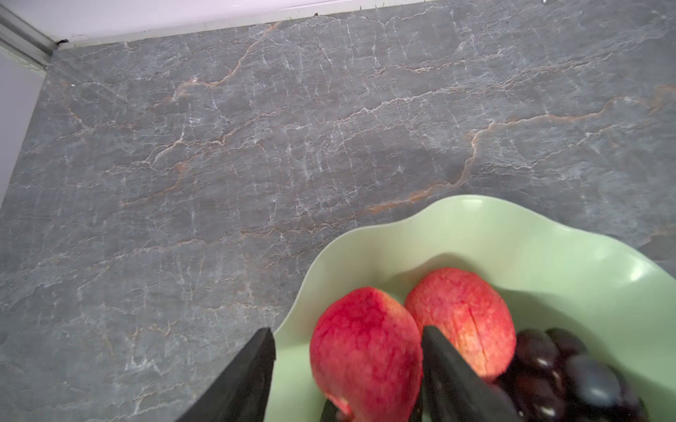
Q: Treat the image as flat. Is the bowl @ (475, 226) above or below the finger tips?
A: In the image, the bowl @ (475, 226) is above the finger tips.
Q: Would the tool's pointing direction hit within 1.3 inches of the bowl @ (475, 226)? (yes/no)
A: no
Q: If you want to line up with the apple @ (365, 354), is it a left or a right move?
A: The side of the gripper that the apple @ (365, 354) is on is the right.
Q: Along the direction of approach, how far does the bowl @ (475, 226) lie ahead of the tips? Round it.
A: Counting only the direction the gripper points, the bowl @ (475, 226) is ahead of the jaw tips by 2 inches.
